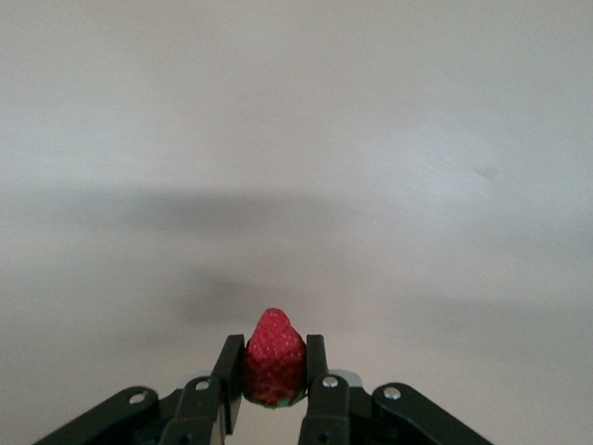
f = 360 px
In this image, the depth of the point at (433, 312) is roughly 27 centimetres.
In camera coordinates, the point at (264, 395) has a depth of 14 centimetres.
The front-to-back separation from the point at (520, 186) back to the point at (27, 361) is 5 centimetres.
Straight-line distance, the point at (545, 350) to the point at (27, 361): 42 centimetres.
The image puts the point at (545, 350) at a depth of 26 centimetres.
The camera is separated from the point at (491, 423) by 27 centimetres.
